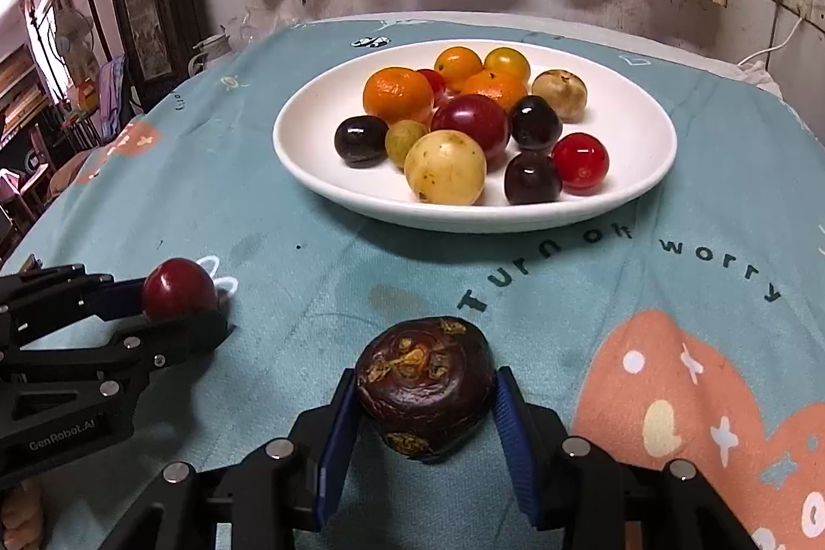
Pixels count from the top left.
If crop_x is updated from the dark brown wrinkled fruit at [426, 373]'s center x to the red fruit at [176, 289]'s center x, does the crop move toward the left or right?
left
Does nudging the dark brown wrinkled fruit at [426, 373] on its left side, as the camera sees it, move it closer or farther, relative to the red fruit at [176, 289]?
farther
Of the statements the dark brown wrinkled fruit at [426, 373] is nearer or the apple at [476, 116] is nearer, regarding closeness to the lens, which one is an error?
the apple is nearer
